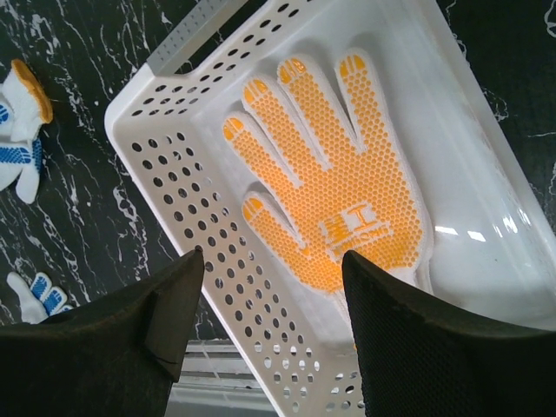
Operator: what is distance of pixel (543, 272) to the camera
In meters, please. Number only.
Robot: 0.227
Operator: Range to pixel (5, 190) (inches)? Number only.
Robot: 18.9
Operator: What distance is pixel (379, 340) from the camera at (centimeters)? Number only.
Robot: 9.7
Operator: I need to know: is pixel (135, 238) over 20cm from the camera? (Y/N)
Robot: Y.
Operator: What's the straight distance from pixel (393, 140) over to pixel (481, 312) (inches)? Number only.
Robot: 5.8
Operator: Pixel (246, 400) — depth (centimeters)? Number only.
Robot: 40.7
